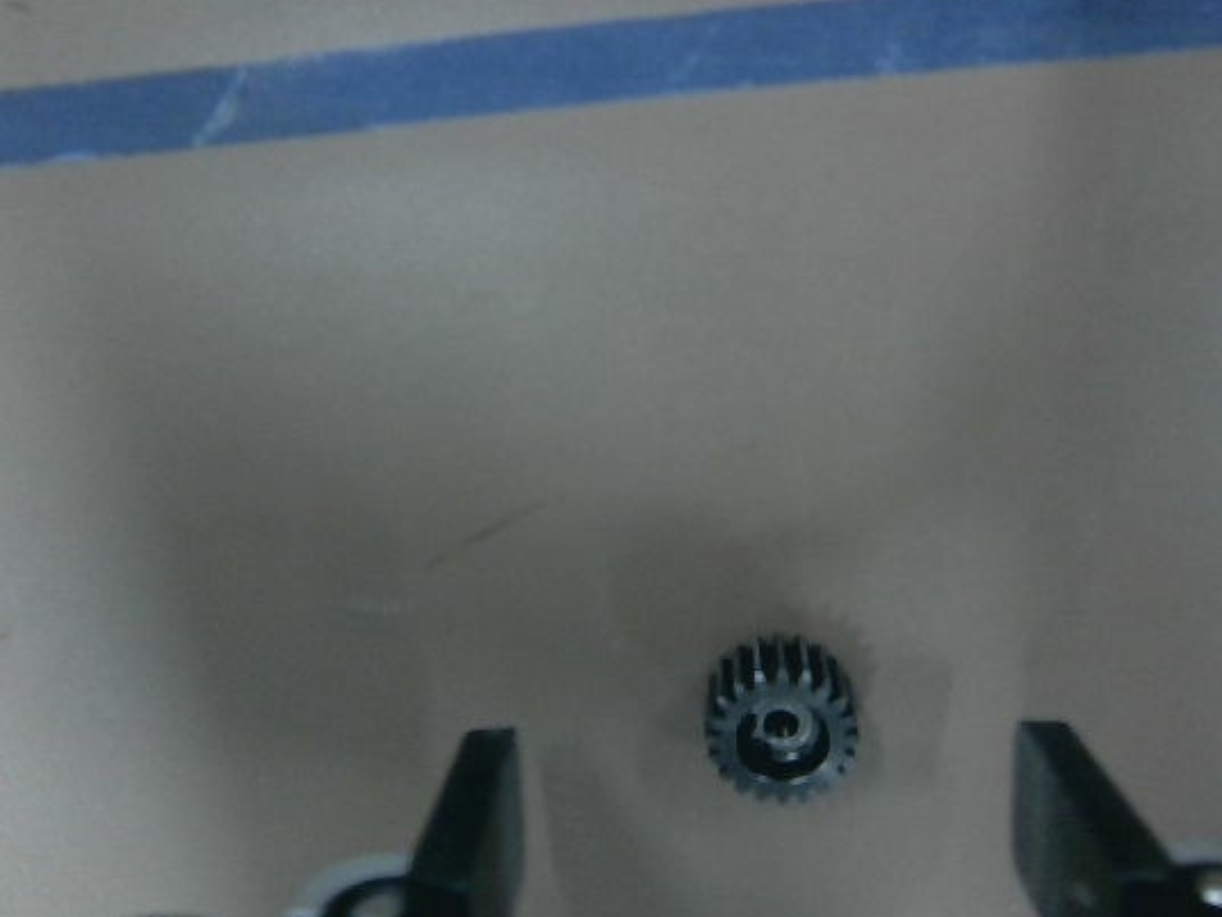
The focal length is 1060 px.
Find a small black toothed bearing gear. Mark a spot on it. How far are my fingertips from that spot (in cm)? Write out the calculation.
Where the fingertips would meet: at (762, 769), depth ≈ 16.0 cm
Small black toothed bearing gear: at (778, 705), depth ≈ 15.3 cm
Forward = object depth - fingertip depth = 15.3 - 16.0 = -0.7 cm
Right of the fingertips ≈ 0.2 cm
Down from the fingertips ≈ -1.2 cm
Straight-line distance = sqrt(forward^2 + right^2 + down^2) = sqrt((-0.7)^2 + 0.2^2 + (-1.2)^2) = 1.4 cm
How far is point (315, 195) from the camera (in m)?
0.143
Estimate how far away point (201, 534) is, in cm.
15.7
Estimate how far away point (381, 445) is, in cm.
15.2
